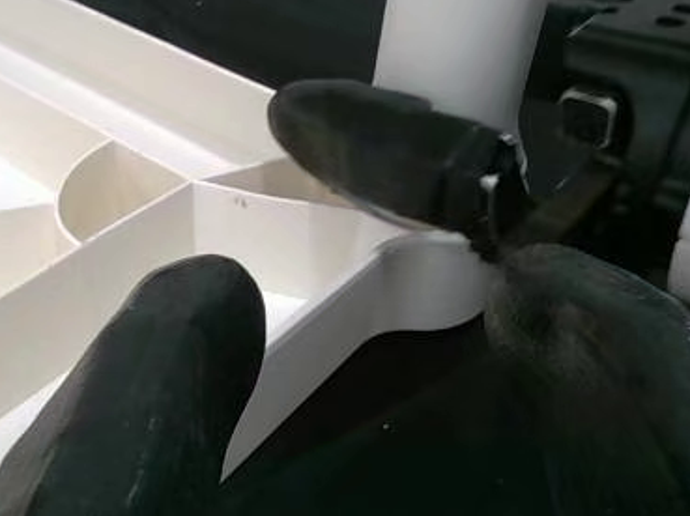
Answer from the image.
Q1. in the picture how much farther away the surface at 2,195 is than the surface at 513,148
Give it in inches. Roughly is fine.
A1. 3

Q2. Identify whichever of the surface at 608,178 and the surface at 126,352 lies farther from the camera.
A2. surface at 608,178

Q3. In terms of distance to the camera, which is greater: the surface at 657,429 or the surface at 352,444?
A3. surface at 352,444

